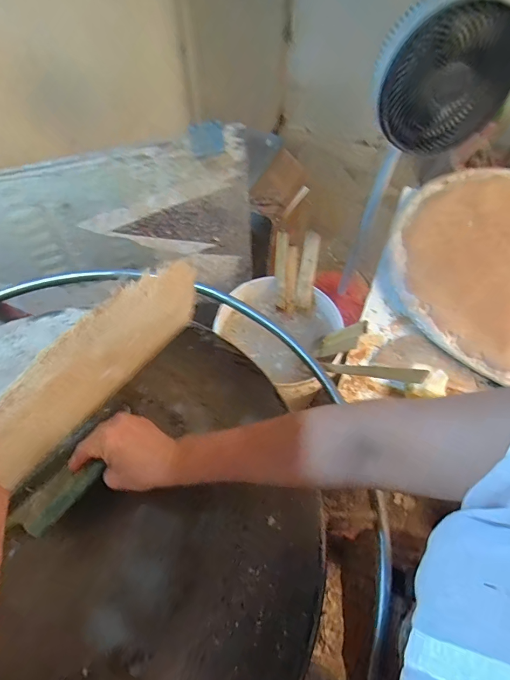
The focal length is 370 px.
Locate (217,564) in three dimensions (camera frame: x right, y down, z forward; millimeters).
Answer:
(-45, 270, 445)

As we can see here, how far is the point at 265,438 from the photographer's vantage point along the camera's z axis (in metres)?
0.388

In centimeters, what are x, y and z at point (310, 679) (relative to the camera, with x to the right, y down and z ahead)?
(15.4, 94.7, 103.7)

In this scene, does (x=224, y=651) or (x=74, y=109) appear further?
(x=74, y=109)

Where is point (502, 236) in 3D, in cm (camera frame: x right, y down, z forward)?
(60.7, -25.4, 91.2)

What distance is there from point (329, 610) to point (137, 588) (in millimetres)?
945

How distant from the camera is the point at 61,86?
84.9cm

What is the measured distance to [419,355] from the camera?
31.69 inches

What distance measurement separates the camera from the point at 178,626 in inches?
16.33

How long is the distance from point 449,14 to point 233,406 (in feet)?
2.505

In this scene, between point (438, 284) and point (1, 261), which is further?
point (438, 284)

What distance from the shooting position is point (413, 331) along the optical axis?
0.831 m

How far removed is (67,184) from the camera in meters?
0.699

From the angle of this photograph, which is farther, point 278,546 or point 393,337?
point 393,337

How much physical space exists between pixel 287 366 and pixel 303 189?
0.848 meters

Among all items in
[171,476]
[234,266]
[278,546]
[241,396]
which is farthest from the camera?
[234,266]

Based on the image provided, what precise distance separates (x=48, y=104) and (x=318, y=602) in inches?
42.19

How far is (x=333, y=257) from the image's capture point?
6.069 ft

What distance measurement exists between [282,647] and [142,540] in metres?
0.197

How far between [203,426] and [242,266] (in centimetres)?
58.7

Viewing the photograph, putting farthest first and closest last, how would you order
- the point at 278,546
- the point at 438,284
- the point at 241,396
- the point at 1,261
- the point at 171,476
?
the point at 438,284 > the point at 1,261 > the point at 241,396 > the point at 278,546 > the point at 171,476

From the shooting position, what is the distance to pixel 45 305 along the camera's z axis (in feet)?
2.824

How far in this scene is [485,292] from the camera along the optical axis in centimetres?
85.4
